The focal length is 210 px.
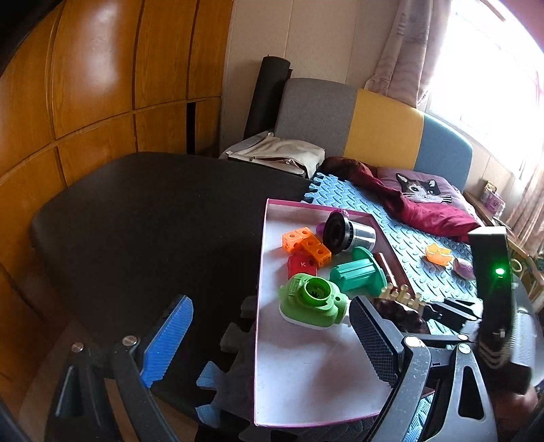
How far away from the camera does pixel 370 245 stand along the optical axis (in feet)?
0.885

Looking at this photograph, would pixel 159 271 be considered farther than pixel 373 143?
No

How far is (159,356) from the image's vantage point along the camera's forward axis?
68mm

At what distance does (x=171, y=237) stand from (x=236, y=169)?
0.295 m

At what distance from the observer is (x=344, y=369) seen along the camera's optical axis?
0.537 ft

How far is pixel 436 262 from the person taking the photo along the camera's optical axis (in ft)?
0.985

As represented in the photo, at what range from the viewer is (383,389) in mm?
143

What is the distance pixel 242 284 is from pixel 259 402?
5.48 inches

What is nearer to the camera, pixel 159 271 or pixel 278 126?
pixel 159 271

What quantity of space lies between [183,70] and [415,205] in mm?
1187

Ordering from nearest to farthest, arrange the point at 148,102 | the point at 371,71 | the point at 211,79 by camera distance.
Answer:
1. the point at 148,102
2. the point at 371,71
3. the point at 211,79

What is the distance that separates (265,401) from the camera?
0.136 meters

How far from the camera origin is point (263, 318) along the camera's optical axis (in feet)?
0.661

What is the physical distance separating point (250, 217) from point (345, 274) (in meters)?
0.195

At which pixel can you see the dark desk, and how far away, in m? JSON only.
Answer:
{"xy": [153, 218], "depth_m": 0.332}

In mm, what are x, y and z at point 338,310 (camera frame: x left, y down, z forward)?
(-64, 69, 182)

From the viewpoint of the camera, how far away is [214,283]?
0.241m

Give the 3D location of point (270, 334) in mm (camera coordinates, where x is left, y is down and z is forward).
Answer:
(0, 94, 188)
